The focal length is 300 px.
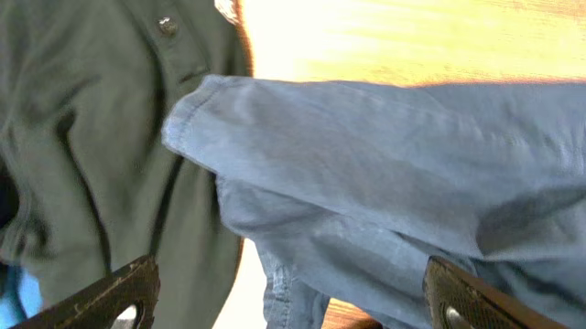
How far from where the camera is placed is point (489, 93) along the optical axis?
8.10 inches

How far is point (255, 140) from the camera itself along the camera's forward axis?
6.76 inches

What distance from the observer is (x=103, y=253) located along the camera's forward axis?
0.678 feet

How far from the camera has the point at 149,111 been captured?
209 mm

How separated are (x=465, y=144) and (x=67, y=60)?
281 mm

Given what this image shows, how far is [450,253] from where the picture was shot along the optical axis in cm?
18.5

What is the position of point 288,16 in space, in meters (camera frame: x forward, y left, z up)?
(0.228, 0.004, 0.114)

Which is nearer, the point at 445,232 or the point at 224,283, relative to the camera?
the point at 445,232

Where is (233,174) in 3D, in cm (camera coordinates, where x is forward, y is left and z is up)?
(17.1, 3.5, -0.5)

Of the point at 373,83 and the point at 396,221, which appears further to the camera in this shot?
the point at 373,83

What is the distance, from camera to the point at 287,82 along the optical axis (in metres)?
0.195

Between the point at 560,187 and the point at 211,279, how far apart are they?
0.250 metres

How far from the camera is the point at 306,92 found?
7.66 inches

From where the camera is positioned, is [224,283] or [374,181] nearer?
[374,181]

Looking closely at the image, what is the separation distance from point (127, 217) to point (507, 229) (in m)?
0.258

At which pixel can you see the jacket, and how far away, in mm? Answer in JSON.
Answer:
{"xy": [74, 145], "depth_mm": 202}

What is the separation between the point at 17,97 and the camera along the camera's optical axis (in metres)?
0.204

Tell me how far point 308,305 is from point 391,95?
151mm
